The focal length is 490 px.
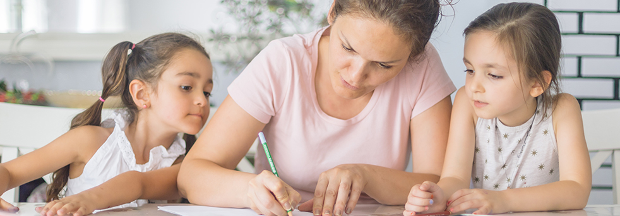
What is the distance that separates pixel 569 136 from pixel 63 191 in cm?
133

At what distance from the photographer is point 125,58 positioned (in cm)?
143

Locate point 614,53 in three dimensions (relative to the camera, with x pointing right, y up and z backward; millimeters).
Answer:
(1131, 203, -1822)

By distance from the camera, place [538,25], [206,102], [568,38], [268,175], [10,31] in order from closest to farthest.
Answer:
[268,175] → [538,25] → [206,102] → [568,38] → [10,31]

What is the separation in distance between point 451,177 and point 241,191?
0.45 metres

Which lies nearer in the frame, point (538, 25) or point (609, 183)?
point (538, 25)

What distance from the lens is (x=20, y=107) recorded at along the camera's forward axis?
4.71 ft

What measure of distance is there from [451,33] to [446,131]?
1.21 metres

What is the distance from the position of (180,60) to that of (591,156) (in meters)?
1.50

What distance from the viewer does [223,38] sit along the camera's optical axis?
214 centimetres

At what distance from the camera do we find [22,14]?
2484 millimetres

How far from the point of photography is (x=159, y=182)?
110 cm

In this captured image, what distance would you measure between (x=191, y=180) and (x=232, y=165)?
13 cm

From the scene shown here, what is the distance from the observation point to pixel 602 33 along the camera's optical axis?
1828 mm

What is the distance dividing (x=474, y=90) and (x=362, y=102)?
9.9 inches

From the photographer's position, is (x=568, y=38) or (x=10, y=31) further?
(x=10, y=31)

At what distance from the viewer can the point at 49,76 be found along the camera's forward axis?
2.34 meters

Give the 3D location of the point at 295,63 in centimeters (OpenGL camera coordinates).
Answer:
(-3, 10, -110)

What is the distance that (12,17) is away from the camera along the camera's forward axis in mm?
2476

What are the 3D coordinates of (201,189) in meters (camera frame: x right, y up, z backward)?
(-0.21, -0.16, -0.97)

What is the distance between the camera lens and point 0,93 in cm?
207

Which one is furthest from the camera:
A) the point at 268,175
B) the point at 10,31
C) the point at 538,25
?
the point at 10,31

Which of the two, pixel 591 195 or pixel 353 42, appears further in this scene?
pixel 591 195
